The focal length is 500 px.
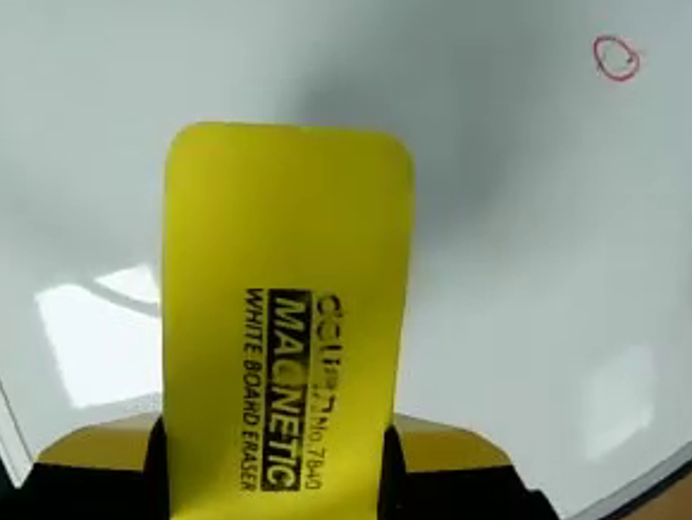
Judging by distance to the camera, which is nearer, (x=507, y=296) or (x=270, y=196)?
(x=270, y=196)

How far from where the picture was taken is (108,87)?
7.27 inches

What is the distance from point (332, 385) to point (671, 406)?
28.7 centimetres

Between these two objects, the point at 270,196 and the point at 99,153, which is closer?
the point at 270,196

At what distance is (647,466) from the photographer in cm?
27.5

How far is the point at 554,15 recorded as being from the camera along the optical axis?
0.22 m

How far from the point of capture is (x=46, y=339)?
0.20 m

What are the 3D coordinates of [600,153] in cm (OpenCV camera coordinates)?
(13.2, -5.0, 23.1)

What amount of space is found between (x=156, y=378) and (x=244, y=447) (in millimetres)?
127

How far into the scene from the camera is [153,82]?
0.618ft

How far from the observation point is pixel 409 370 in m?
0.23

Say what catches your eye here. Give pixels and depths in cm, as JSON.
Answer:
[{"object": "eraser", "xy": [282, 349], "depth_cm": 9.6}]

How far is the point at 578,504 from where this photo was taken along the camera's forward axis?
0.27 m

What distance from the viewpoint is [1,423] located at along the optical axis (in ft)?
0.64

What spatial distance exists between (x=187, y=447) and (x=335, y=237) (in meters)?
0.05

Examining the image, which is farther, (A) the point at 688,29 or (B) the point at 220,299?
(A) the point at 688,29

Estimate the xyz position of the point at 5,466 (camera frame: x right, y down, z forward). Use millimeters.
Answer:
(-168, 113, 200)

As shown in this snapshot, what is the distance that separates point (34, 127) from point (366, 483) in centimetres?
19.0
